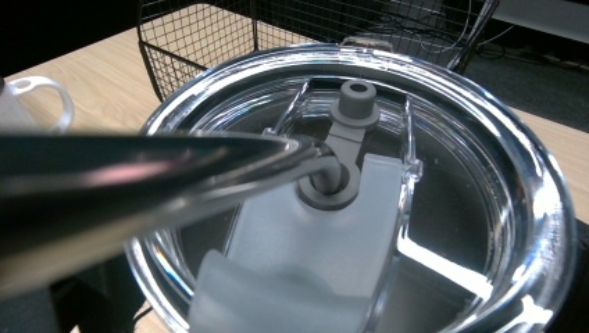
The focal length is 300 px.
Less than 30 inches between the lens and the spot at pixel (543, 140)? Yes.
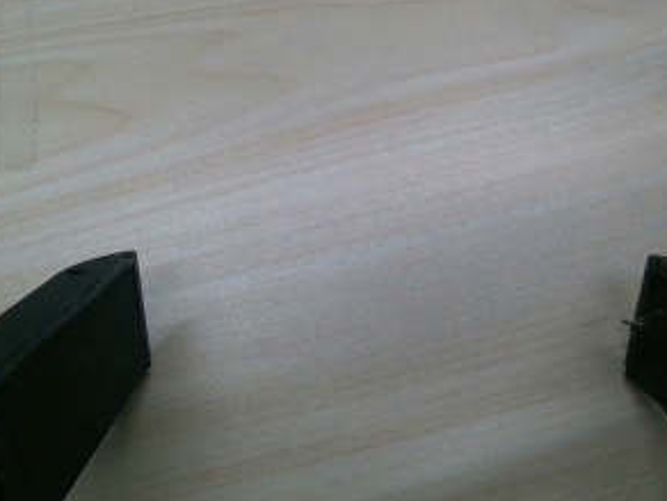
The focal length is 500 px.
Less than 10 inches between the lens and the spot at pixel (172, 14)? Yes.
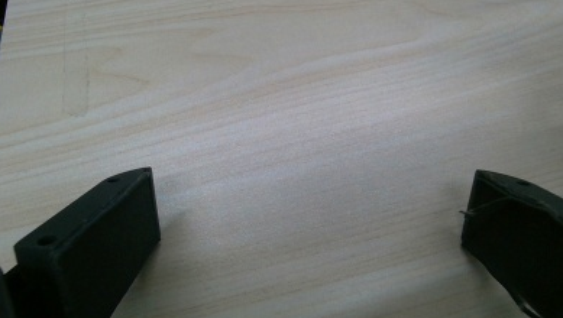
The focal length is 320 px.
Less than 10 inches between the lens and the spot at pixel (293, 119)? Yes.
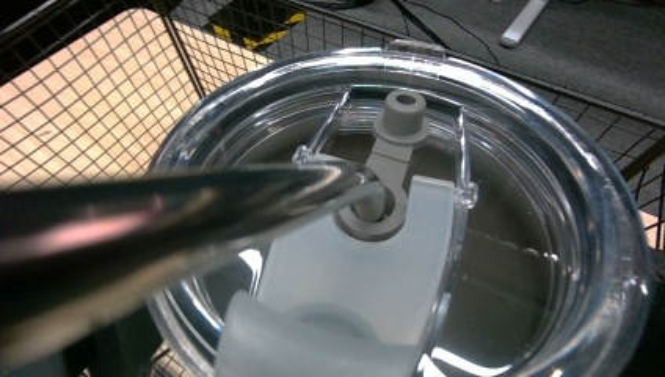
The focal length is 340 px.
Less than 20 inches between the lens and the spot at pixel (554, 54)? No.
